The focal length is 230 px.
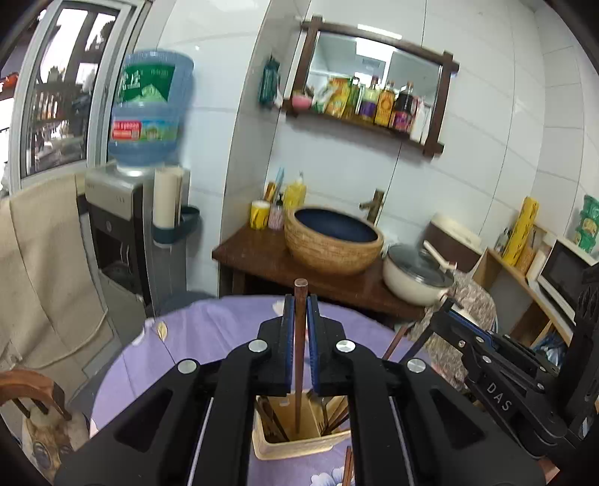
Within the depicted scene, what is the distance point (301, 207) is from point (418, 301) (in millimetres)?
583

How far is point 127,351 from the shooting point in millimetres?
329

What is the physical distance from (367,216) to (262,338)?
0.977 meters

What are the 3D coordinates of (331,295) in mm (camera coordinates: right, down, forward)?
(102, 173, 725)

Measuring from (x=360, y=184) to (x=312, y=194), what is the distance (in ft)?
0.769

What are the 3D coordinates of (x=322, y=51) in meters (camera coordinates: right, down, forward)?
(0.109, -0.905, 0.810)

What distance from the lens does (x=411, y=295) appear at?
0.682 metres

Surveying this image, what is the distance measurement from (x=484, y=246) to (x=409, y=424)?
4.485 ft

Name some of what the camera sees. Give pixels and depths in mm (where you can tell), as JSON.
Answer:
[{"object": "woven basin", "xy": [333, 239]}, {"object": "brown wooden chopstick", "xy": [300, 359]}, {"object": "water dispenser", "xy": [124, 224]}, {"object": "purple flowered tabletop", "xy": [210, 329], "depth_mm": 455}, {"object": "cream utensil caddy", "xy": [300, 437]}]

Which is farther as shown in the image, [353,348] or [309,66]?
[309,66]

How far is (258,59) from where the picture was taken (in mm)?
587

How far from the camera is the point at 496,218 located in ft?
2.974

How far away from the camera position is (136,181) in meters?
0.519

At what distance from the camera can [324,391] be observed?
6.4cm

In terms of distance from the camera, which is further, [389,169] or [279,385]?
[389,169]

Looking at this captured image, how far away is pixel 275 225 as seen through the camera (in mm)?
1034

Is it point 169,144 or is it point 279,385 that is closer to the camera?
point 279,385

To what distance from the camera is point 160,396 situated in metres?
0.049
